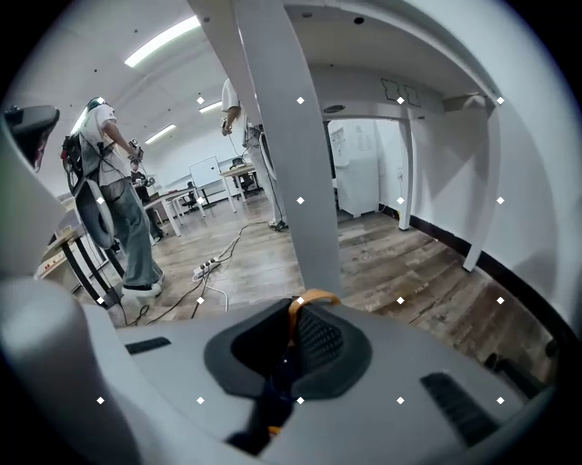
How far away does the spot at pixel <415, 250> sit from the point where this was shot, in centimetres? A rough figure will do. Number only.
59
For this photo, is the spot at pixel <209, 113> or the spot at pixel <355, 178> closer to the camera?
spot at pixel <355, 178>
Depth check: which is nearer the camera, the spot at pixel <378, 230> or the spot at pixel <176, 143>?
spot at pixel <378, 230>
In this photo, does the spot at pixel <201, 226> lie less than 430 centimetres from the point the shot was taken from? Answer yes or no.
Yes.
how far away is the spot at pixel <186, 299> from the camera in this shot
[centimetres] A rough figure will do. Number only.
65
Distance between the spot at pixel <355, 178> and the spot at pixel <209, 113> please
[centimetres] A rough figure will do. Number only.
539
